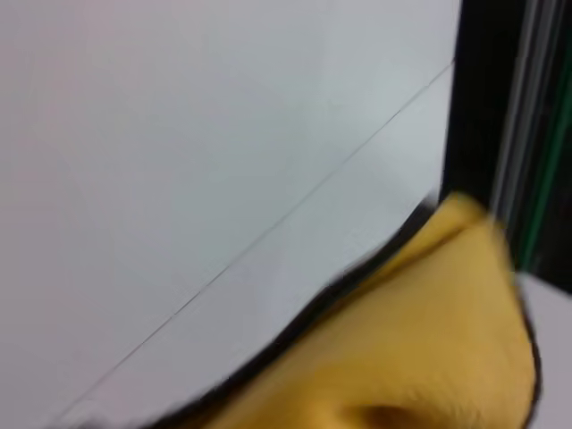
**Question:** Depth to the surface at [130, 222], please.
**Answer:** Roughly 0.467 m from the viewpoint.

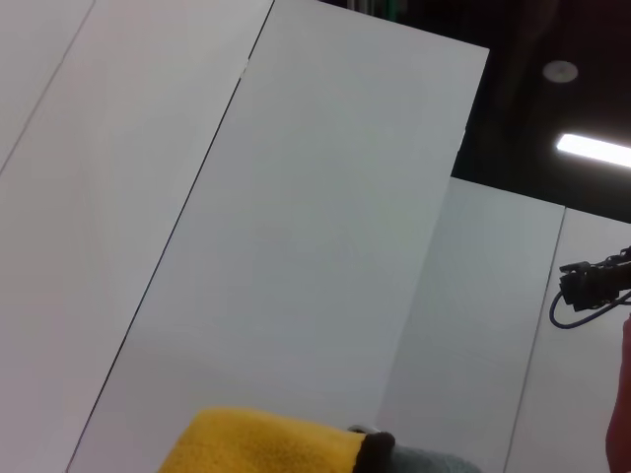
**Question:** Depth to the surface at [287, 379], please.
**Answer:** Roughly 0.800 m from the viewpoint.

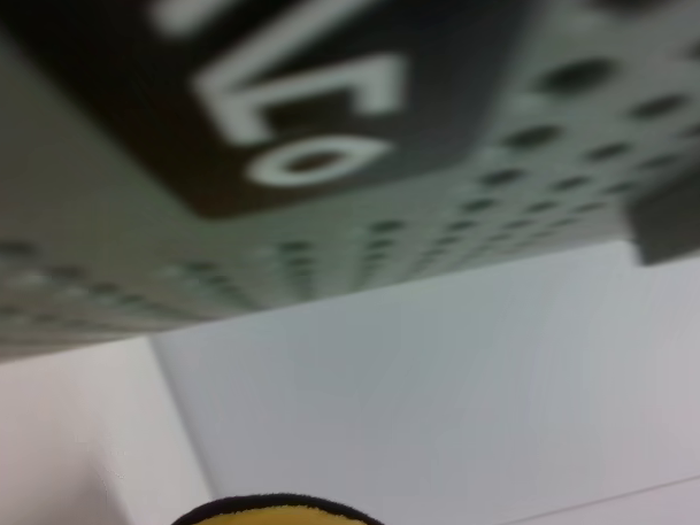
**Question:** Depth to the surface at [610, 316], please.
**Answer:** Roughly 0.452 m from the viewpoint.

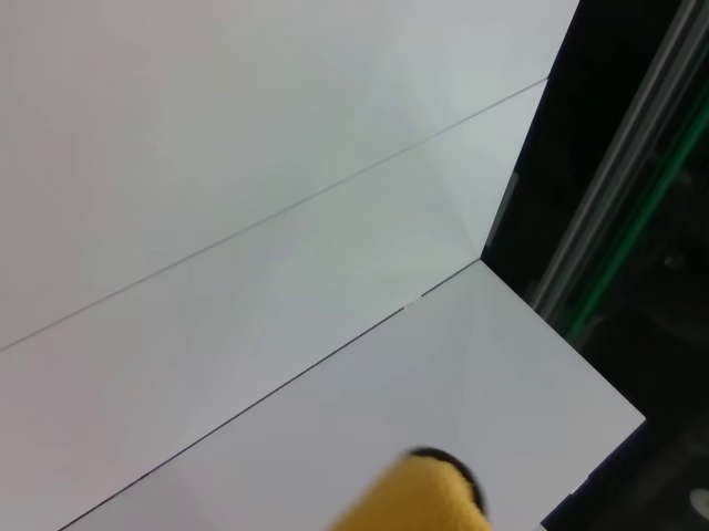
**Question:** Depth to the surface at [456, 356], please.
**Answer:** Roughly 1.042 m from the viewpoint.

